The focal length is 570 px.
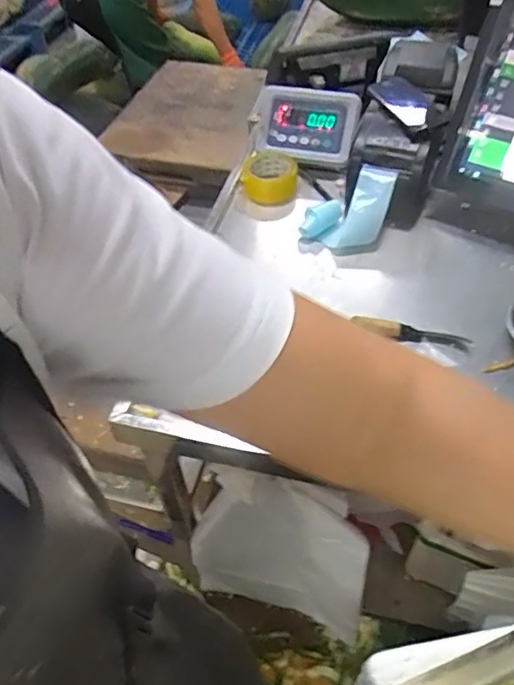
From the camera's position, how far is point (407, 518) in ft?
3.435

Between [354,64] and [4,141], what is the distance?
1.213 meters

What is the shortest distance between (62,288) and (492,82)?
92.7cm

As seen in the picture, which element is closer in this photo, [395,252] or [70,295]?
[70,295]

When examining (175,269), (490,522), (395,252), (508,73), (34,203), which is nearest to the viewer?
(34,203)

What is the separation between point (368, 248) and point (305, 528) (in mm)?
502

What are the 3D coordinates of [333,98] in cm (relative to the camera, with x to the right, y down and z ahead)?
(14.8, -46.7, 111.5)

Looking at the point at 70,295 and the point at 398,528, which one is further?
the point at 398,528

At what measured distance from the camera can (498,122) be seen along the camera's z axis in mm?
937

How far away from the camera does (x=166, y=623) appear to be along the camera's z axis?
0.430 metres

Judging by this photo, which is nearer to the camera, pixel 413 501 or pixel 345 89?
pixel 413 501

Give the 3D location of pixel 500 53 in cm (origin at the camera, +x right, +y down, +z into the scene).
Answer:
(37.9, -44.6, 89.8)

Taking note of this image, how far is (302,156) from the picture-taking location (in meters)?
1.131

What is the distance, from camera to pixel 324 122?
1.124 m

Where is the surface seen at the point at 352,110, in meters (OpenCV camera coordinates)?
(0.186, -0.448, 1.122)

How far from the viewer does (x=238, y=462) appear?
76.2 cm

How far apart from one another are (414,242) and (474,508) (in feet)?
2.611

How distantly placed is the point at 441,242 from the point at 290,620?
939 mm

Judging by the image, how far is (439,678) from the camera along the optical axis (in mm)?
305

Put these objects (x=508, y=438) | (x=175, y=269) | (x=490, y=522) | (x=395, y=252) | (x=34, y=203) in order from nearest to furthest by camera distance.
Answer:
(x=34, y=203) < (x=175, y=269) < (x=508, y=438) < (x=490, y=522) < (x=395, y=252)

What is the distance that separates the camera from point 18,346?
0.695 ft

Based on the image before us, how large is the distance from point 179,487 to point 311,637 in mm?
568

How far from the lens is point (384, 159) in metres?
1.004
